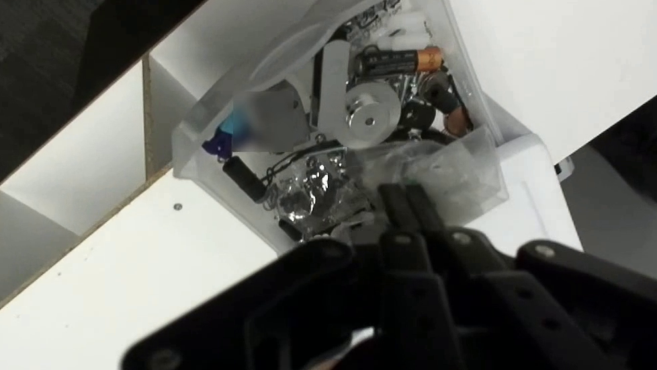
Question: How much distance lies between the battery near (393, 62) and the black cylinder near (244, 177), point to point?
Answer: Approx. 4.3 in

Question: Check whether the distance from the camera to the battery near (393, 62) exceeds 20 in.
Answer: Nope

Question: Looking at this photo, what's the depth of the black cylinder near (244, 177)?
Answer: Approx. 11.7 in

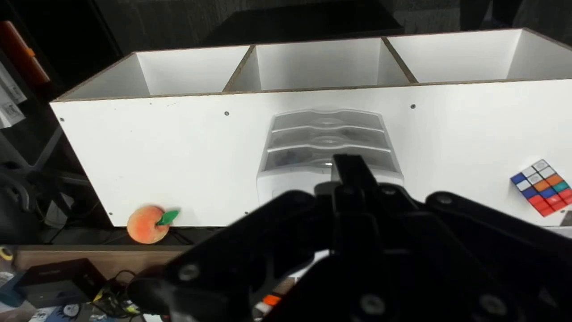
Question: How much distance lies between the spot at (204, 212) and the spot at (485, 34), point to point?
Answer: Approx. 28.6 in

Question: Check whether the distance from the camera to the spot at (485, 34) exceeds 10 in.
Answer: Yep

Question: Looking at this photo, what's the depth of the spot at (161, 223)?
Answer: Approx. 25.4 in

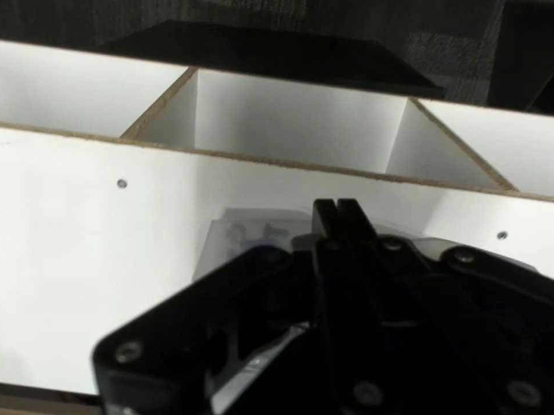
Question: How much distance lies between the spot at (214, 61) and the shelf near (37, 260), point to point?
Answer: Approx. 15.3 in

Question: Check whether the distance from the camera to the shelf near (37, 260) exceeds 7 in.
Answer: Yep

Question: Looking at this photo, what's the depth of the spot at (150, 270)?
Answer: Approx. 14.2 in

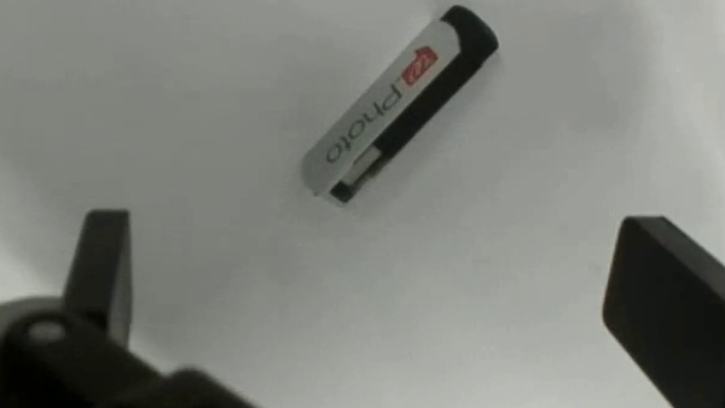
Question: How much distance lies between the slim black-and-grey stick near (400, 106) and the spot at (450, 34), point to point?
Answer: Approx. 0.8 in

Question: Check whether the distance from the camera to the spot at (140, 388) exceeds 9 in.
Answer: Nope

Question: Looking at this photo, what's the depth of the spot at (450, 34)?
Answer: Approx. 8.5 in

